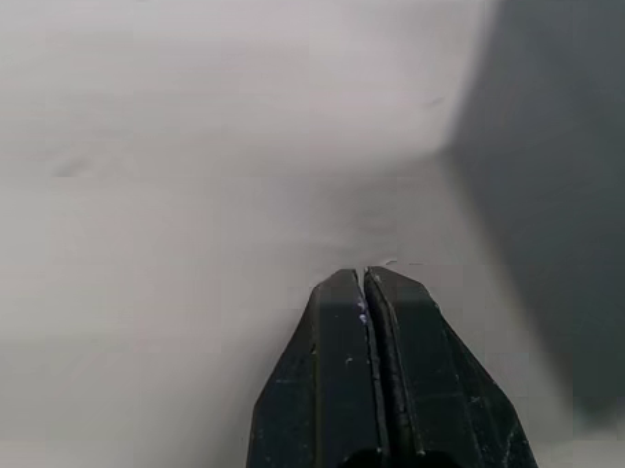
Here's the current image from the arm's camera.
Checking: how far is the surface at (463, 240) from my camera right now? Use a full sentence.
The surface at (463, 240) appears at a camera distance of 0.113 meters.
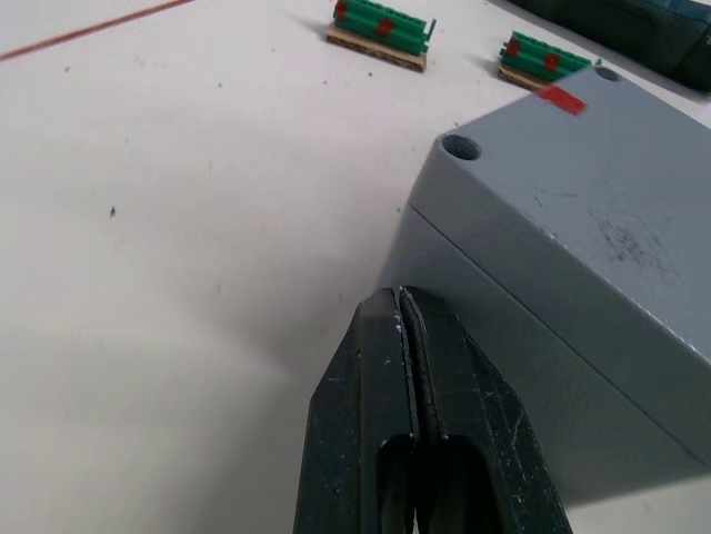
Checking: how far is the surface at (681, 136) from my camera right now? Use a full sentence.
The surface at (681, 136) appears at a camera distance of 0.100 meters.
